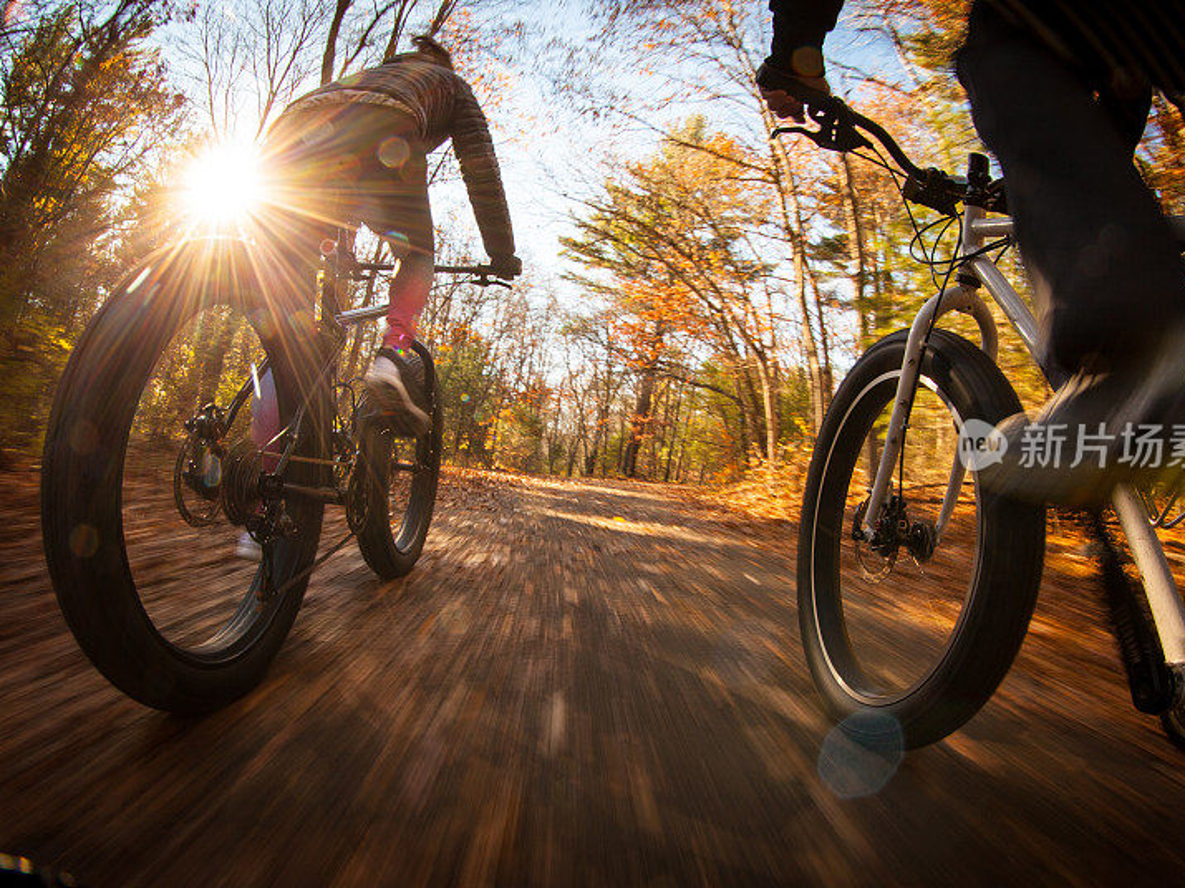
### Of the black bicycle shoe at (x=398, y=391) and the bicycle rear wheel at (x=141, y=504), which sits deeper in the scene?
The black bicycle shoe, I'd say.

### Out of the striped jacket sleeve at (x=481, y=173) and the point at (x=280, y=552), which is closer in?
The point at (x=280, y=552), I think.

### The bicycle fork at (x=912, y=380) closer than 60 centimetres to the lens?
nope

